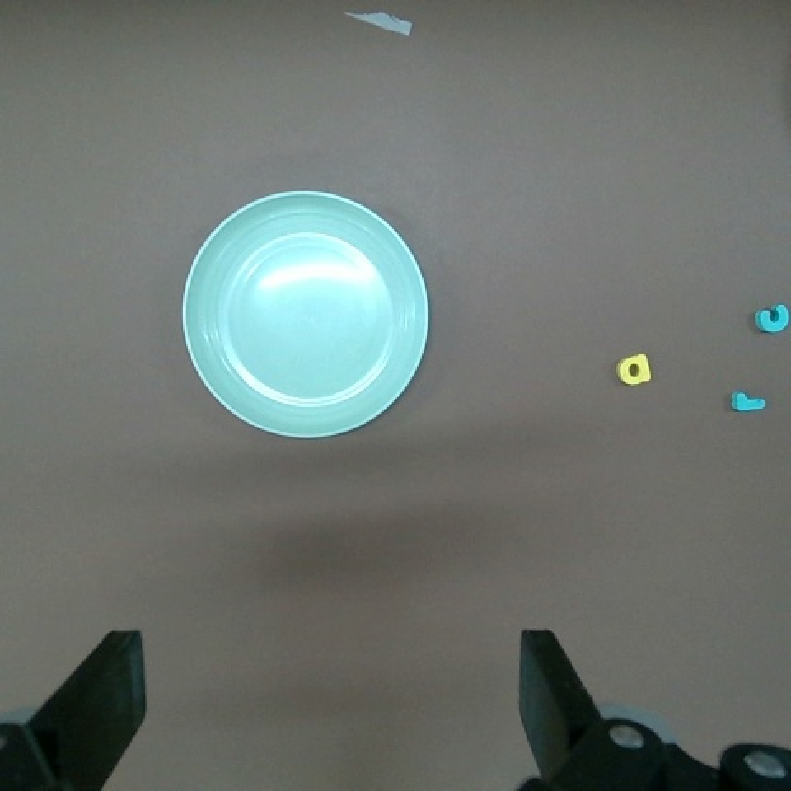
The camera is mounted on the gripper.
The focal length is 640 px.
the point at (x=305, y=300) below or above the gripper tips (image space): above
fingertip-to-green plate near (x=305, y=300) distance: 0.40 m
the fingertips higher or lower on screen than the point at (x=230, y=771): higher
